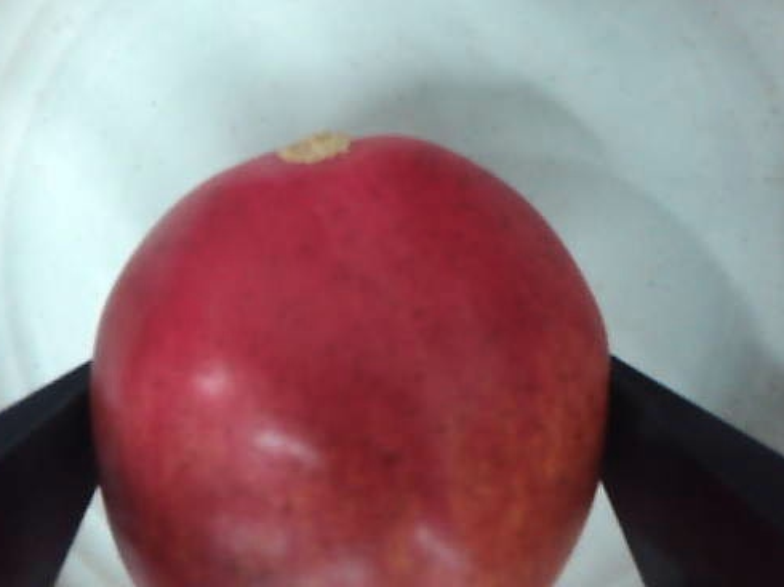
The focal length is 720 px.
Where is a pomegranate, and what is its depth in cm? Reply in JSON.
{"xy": [354, 363], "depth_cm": 8.1}
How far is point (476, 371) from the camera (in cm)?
8.4
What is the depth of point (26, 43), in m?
0.16
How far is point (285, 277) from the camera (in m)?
0.09
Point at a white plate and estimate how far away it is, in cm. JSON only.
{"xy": [146, 27], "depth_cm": 15.9}
